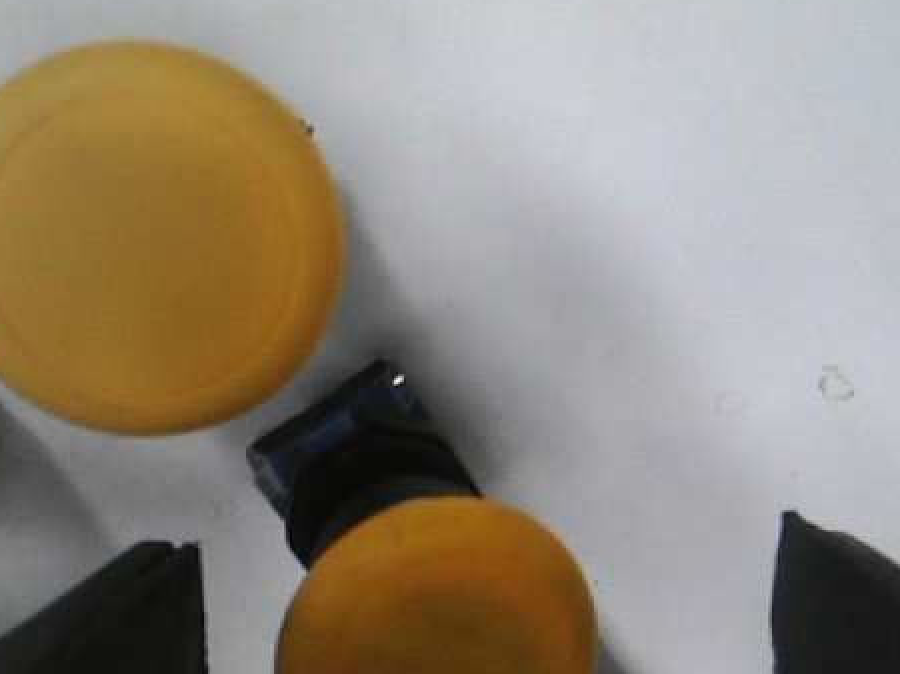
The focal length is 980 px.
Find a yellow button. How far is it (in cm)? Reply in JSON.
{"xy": [141, 219], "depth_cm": 9.4}
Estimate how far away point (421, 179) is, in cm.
17.5
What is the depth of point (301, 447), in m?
0.159
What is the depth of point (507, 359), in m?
0.186
